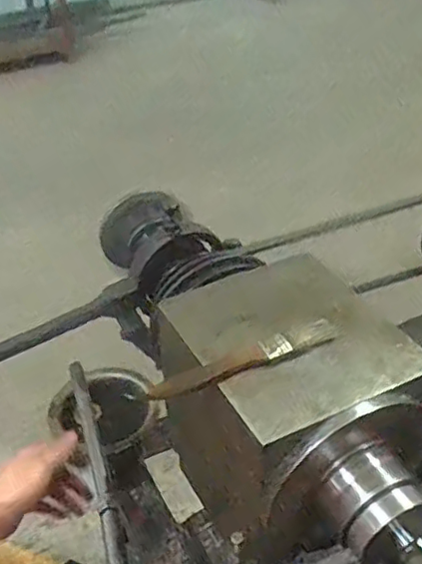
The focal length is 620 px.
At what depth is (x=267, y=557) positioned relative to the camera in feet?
1.694

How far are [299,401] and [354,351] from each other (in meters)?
0.069

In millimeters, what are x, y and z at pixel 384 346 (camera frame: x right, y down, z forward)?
(133, 50, 482)

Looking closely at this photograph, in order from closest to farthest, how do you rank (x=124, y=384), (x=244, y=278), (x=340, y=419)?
(x=340, y=419)
(x=244, y=278)
(x=124, y=384)

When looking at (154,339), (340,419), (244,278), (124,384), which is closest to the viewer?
(340,419)

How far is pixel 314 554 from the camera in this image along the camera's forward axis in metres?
0.535

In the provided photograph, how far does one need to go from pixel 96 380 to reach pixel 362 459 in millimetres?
430

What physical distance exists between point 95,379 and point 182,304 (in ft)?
1.029

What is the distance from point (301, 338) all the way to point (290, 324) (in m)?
0.020

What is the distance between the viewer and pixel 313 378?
0.455 meters

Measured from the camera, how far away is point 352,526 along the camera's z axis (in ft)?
1.402

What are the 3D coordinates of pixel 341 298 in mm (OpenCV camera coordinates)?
(108, 15, 521)

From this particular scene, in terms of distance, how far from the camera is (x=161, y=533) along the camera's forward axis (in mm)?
685

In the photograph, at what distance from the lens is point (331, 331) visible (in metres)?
0.494

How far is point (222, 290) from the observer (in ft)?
1.763

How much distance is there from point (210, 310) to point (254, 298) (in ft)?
0.127

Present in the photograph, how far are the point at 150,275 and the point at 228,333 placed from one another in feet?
0.627

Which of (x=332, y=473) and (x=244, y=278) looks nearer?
(x=332, y=473)

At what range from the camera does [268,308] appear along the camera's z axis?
511 mm

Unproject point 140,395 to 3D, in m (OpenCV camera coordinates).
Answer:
(-0.093, 0.150, 0.806)

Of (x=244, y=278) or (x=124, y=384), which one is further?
(x=124, y=384)

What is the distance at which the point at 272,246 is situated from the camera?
0.656m

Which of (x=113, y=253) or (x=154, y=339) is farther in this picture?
(x=113, y=253)
